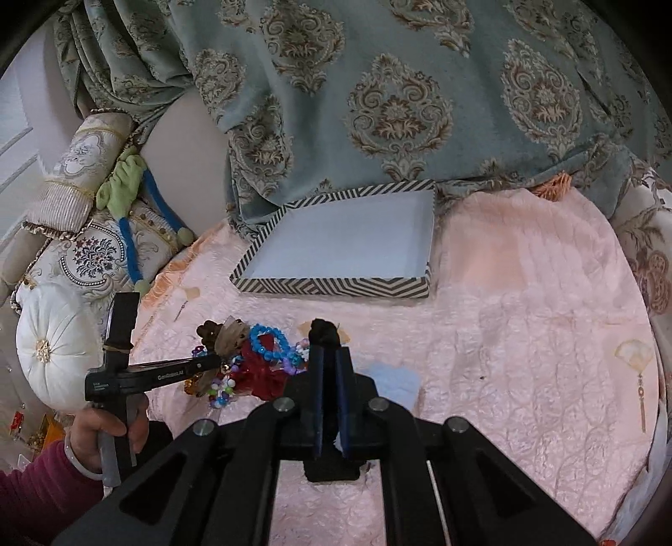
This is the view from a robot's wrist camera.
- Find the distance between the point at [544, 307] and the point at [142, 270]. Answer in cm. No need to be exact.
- I'd say 102 cm.
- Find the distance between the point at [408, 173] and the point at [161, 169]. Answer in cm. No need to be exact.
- I'd say 87 cm.
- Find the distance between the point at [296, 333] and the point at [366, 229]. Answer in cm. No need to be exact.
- I'd say 21 cm.
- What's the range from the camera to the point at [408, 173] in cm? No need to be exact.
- Depth: 42 cm.
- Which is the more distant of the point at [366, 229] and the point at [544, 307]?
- The point at [366, 229] is further.
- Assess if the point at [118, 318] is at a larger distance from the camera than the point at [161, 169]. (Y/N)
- N
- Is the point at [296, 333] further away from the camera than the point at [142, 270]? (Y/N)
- N
